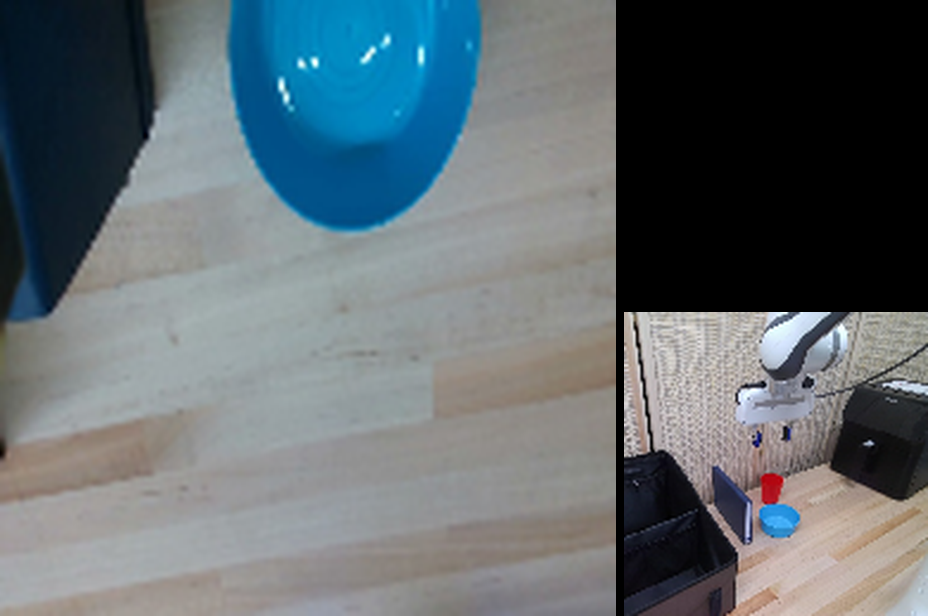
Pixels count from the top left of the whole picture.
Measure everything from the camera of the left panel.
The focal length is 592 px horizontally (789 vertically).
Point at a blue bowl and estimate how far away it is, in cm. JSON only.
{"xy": [354, 98], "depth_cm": 32.8}
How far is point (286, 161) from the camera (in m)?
0.319
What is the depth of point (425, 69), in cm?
32.3
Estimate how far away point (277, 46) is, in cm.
31.8
